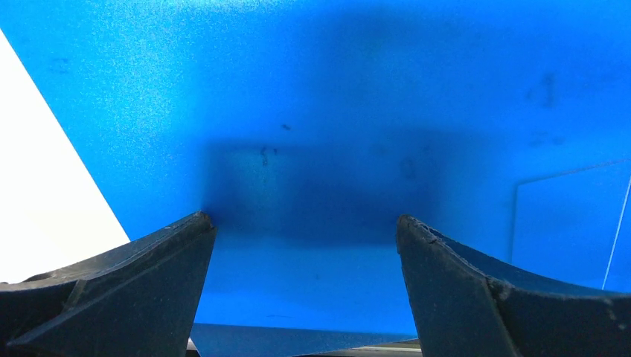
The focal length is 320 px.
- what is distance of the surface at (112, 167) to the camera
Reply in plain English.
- Roughly 0.14 metres from the viewpoint.
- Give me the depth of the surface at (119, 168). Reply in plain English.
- The camera is 0.14 metres from the surface at (119, 168).
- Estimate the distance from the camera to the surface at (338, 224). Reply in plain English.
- 0.16 metres, roughly.
